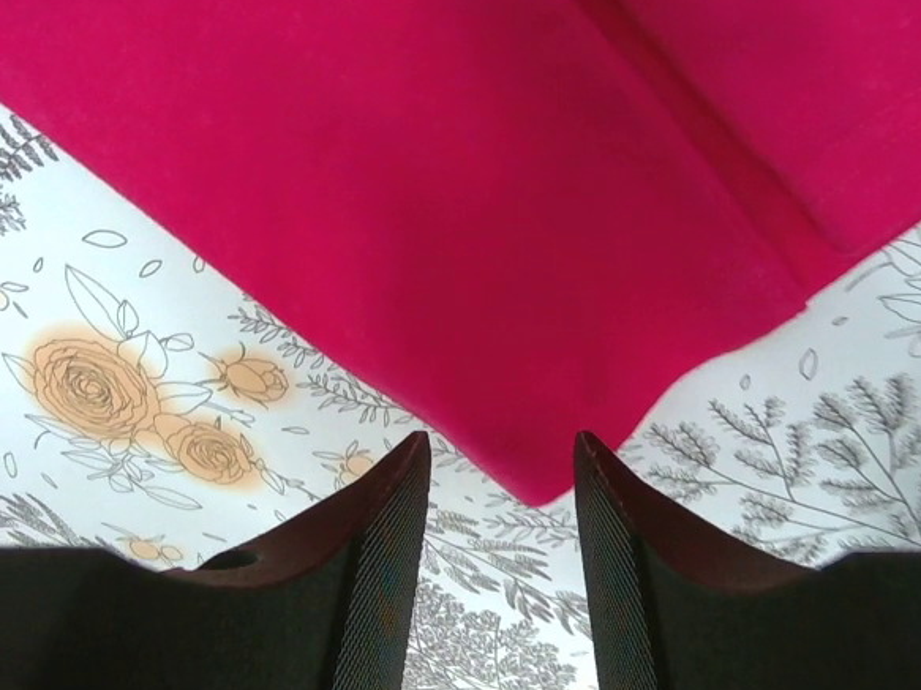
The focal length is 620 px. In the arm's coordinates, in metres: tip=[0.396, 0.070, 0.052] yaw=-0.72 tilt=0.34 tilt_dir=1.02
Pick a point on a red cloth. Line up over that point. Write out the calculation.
Red cloth: at (525, 198)
Spot straight below the gripper: (508, 371)
Gap right in the image ≈ 0.004 m
Gap up in the image ≈ 0.050 m
Image right, in the arm's axes = (cos(yaw), sin(yaw)) = (cos(-0.72), sin(-0.72)) = (0.752, -0.659)
Image up, in the arm's axes = (-sin(yaw), cos(yaw)) = (0.659, 0.752)
Move = gap right × image right + gap up × image up = 0.004 × (0.752, -0.659) + 0.050 × (0.659, 0.752) = (0.036, 0.035) m
New position = tip + move = (0.396, 0.070) + (0.036, 0.035) = (0.432, 0.105) m
Distance to move = √(0.036² + 0.035²) = 0.050 m
Already lined up (within 0.02 m)? 0.050 ≥ 0.02, so no
